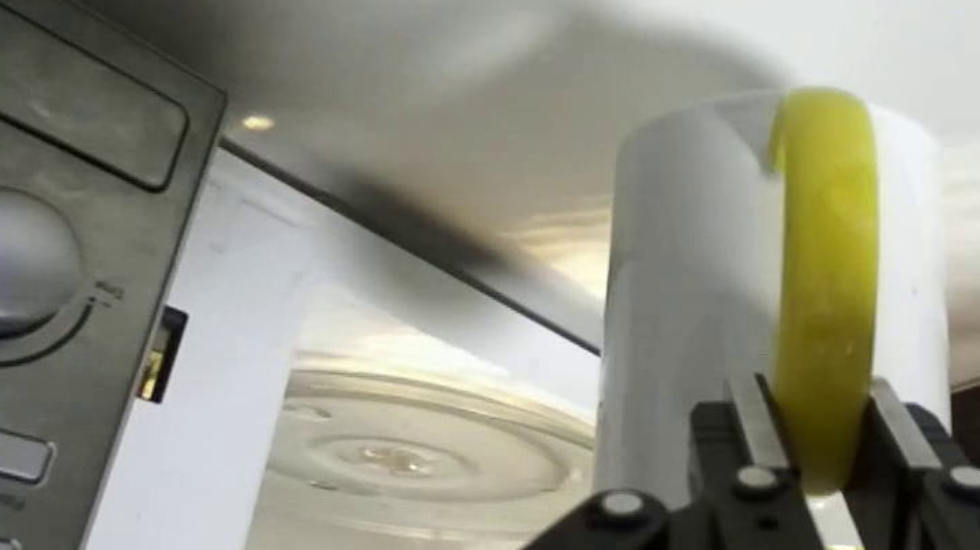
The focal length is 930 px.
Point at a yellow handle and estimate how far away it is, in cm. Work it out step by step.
Position in the image: (829, 259)
Edges: (824, 89), (826, 493)
Size in pixels = √((826 − 824)² + (493 − 89)²) = 404 px
Physical size ≈ 7.2 cm
Depth = focal length × physical size ÷ size in pixels = 930 × 7.2 ÷ 404 = 16.6 cm
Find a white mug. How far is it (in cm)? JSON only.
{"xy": [694, 285], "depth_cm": 17.8}
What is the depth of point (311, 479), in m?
0.511
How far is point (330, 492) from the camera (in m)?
0.531
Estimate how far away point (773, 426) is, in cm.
14.7
